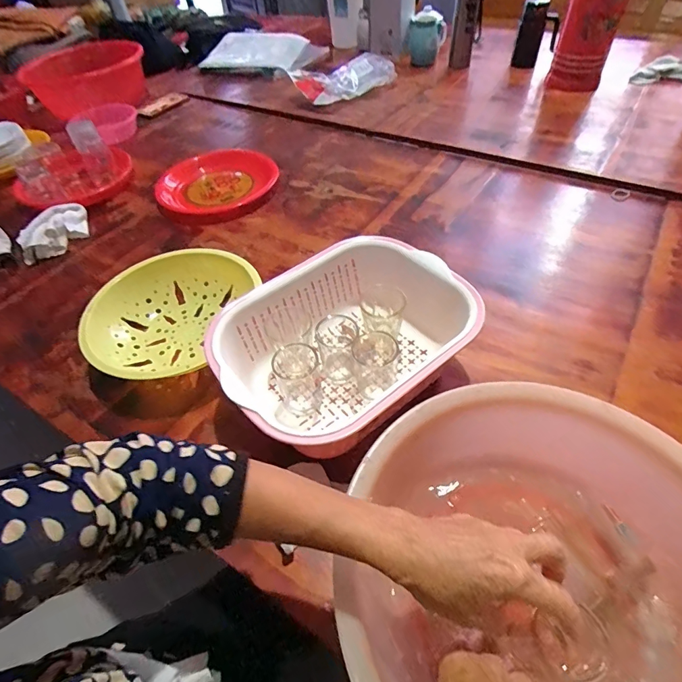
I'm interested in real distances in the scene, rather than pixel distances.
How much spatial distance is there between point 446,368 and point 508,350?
107mm

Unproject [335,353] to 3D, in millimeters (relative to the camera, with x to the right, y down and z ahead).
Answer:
(-7, 17, 569)

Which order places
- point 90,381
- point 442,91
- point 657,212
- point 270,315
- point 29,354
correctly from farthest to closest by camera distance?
point 442,91
point 657,212
point 29,354
point 90,381
point 270,315

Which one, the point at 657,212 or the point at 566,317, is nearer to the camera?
the point at 566,317

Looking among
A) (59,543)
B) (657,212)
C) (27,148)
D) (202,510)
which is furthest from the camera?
(27,148)

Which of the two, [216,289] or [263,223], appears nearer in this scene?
[216,289]

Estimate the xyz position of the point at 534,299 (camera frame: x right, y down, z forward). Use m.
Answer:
(0.300, -0.064, 0.640)

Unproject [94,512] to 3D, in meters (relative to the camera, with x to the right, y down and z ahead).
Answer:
(-0.145, 0.101, 0.243)

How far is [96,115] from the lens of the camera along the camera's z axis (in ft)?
3.710

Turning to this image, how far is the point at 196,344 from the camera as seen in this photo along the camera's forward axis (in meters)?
0.627

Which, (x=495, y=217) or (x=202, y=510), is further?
(x=495, y=217)

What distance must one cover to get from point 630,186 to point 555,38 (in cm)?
64.6

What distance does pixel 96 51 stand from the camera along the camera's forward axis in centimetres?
137.2

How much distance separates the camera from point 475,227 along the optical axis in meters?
0.772

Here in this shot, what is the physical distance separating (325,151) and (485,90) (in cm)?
65.9

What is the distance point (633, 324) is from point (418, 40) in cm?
117.9

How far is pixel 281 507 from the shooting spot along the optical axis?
0.274 metres

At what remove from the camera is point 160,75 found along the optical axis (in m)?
1.462

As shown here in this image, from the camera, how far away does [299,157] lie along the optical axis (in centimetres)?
108.0

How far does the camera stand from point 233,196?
89.4 cm

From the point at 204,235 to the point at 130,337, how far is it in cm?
27.8

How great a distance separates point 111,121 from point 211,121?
27.0cm

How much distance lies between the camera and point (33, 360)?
646mm
